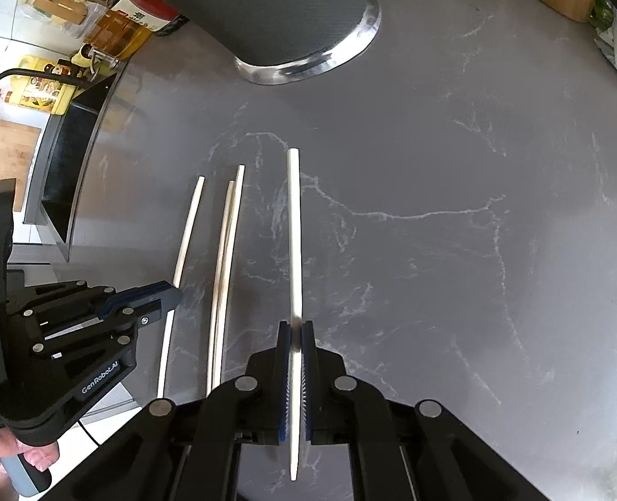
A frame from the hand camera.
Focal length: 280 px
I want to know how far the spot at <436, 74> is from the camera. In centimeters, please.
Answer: 11.6 centimeters.
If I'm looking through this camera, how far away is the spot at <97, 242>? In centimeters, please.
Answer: 25.4 centimeters.
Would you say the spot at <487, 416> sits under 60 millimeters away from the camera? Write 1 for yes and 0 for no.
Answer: 0
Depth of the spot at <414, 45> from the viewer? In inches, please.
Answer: 4.7 inches.
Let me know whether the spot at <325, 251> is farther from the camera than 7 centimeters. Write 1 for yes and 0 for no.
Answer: 1
